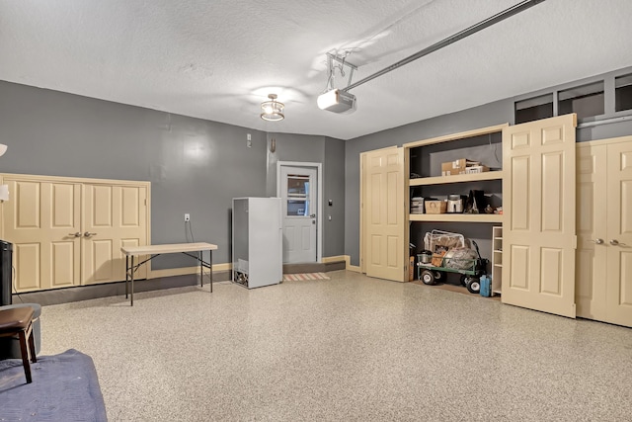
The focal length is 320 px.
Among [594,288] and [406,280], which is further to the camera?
[406,280]

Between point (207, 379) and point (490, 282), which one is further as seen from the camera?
point (490, 282)

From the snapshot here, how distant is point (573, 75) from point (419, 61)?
6.12 feet

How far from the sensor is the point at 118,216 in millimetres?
4707

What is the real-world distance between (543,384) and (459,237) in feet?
10.5

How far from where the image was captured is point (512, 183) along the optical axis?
430 cm

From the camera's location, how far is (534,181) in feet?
13.4

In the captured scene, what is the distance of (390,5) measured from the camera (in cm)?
253

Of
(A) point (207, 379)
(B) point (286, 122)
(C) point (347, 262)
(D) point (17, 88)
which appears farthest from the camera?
(C) point (347, 262)

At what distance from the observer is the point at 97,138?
4586 millimetres

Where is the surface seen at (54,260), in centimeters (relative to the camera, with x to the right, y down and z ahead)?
(-342, 65, 424)

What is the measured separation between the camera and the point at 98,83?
403 cm

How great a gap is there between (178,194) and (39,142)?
183 centimetres

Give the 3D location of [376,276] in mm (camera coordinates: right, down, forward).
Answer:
(1153, 1238, 6148)

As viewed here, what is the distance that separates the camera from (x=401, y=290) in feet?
17.0

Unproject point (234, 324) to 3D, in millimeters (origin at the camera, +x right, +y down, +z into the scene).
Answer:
(-895, 1248, 3559)

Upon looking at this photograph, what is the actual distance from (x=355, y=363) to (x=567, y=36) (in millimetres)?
3408

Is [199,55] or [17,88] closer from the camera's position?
[199,55]

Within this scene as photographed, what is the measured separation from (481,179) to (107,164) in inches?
214

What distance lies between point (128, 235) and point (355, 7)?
169 inches

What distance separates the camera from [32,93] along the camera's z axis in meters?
4.13

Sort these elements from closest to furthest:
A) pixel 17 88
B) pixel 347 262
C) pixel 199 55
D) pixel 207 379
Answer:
pixel 207 379 → pixel 199 55 → pixel 17 88 → pixel 347 262

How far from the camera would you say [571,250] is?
3.78 m
